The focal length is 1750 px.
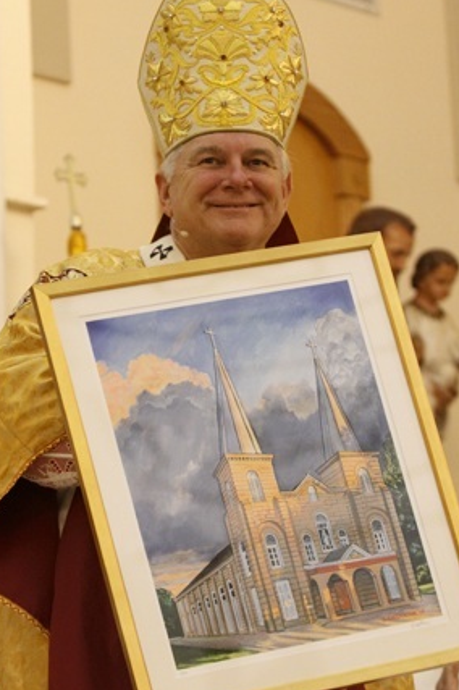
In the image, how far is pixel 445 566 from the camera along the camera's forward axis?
9.30 ft

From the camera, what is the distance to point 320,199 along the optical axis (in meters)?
10.4

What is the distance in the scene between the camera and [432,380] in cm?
1016

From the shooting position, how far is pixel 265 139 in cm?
320

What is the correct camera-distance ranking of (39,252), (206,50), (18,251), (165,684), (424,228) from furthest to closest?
(424,228) > (39,252) > (18,251) > (206,50) > (165,684)

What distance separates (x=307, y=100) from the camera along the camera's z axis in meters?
10.3

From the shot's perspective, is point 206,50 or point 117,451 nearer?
point 117,451

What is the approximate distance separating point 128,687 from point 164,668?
248mm

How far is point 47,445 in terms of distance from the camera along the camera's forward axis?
2.94m

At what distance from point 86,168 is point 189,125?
19.3ft

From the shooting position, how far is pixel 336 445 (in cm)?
286

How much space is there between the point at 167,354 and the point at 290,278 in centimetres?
26

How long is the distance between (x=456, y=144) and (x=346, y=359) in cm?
838

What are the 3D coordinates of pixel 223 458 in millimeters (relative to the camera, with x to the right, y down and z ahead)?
(-9, 182, 2815)

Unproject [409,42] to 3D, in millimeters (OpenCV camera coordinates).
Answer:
(1140, -1911, 11045)

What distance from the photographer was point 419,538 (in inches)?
112

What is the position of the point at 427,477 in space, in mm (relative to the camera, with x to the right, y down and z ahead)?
(326, 218, 2878)

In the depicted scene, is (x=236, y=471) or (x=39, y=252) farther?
(x=39, y=252)

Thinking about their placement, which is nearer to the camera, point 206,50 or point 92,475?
point 92,475

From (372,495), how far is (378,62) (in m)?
8.26

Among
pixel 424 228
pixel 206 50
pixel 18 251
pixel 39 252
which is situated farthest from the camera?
pixel 424 228

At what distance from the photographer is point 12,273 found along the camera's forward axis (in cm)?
608

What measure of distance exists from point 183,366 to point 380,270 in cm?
38
